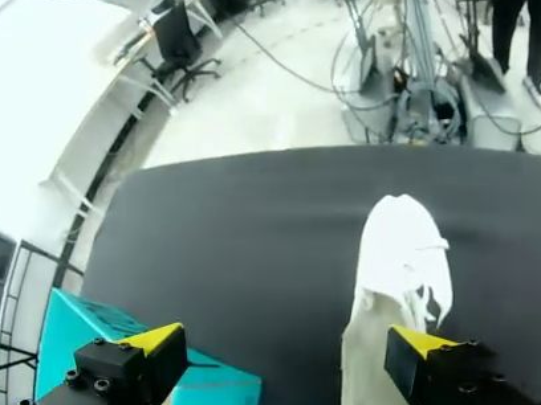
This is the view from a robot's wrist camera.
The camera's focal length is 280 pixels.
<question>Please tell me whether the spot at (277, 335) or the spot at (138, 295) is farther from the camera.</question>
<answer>the spot at (138, 295)</answer>
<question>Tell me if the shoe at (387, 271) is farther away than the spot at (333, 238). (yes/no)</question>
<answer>no</answer>
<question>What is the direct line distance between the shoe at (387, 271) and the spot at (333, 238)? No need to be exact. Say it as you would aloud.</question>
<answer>one hundred fifty-three millimetres</answer>
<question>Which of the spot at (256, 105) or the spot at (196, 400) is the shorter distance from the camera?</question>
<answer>the spot at (196, 400)</answer>
